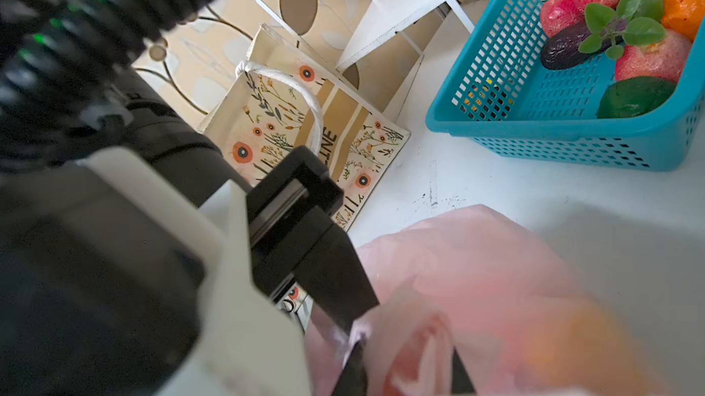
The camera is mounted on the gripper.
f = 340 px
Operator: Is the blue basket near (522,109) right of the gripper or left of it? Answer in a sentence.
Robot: Horizontally, the blue basket near (522,109) is offset from the gripper to the right.
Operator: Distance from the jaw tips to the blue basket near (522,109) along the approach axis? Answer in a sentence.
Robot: Looking down the gripper's axis, the fingertips are behind the blue basket near (522,109) by 369 mm.
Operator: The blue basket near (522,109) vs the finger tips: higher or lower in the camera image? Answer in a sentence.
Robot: In the camera image, the blue basket near (522,109) appears higher than the finger tips.
